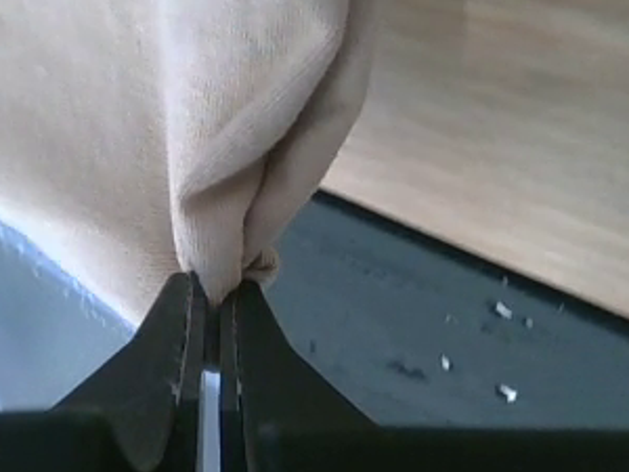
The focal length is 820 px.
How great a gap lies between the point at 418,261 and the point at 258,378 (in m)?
0.105

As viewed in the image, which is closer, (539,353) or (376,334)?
(539,353)

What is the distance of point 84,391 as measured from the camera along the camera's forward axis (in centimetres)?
9.1

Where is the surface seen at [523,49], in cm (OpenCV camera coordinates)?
(3.5, -3.2, 14.2)

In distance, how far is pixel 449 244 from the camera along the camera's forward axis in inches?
7.36

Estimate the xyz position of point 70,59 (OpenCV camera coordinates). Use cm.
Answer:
(-5.9, -4.3, 19.3)

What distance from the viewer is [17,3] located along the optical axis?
0.655 feet

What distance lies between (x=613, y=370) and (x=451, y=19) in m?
0.079

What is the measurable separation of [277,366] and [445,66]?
7.9cm

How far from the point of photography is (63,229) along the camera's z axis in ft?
0.601

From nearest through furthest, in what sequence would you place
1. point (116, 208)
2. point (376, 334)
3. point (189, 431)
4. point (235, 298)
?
point (189, 431) < point (235, 298) < point (116, 208) < point (376, 334)

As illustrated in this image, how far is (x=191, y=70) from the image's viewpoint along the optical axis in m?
0.155

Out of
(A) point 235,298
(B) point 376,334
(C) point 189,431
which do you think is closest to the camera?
(C) point 189,431

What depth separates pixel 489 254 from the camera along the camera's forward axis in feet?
0.590

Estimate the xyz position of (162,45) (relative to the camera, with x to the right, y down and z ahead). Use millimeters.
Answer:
(-32, -41, 171)

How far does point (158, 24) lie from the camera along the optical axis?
171 mm

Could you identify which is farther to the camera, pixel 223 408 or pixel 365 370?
pixel 365 370

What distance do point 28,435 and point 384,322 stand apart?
189 millimetres

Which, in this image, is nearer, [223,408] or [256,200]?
[223,408]

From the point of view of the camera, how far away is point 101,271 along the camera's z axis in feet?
0.570

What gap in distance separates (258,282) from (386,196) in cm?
5.8

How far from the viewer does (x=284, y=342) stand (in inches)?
4.33

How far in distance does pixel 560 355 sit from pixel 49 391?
17.61 inches
